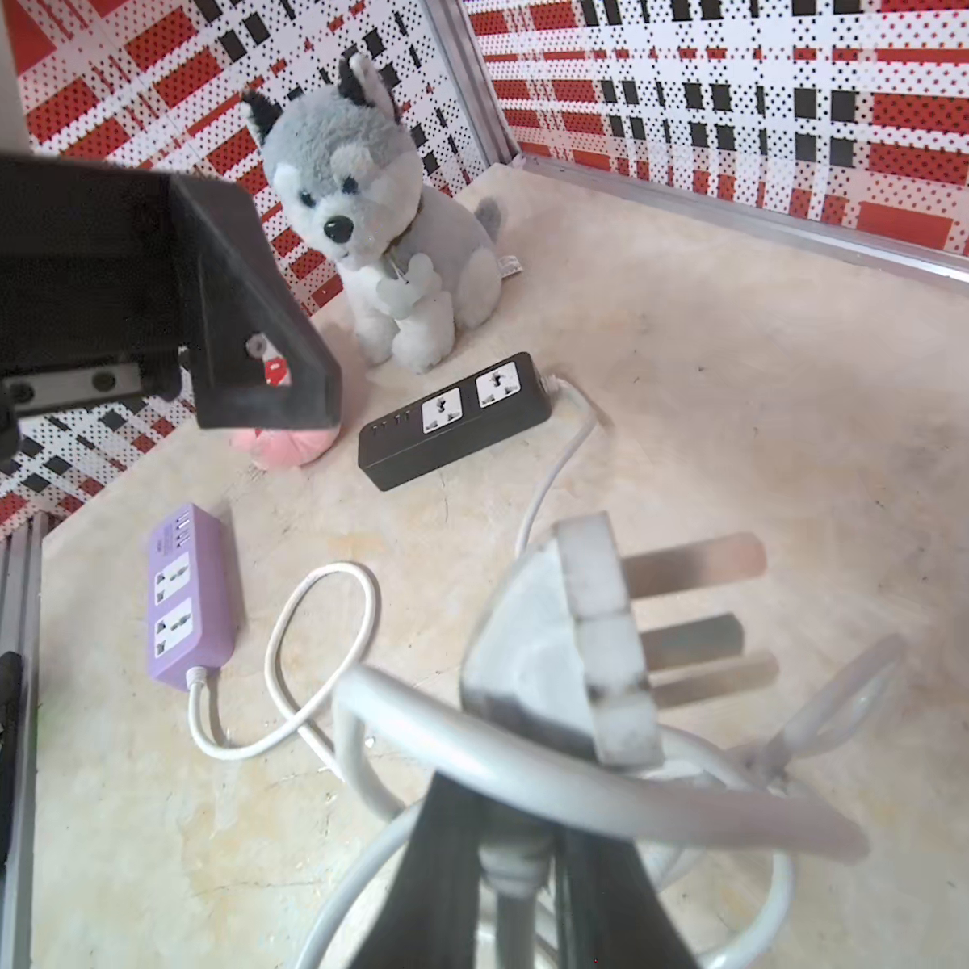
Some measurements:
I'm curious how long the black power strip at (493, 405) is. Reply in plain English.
It measures roughly 15.8 cm.
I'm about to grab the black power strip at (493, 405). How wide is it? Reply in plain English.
5.5 cm wide.
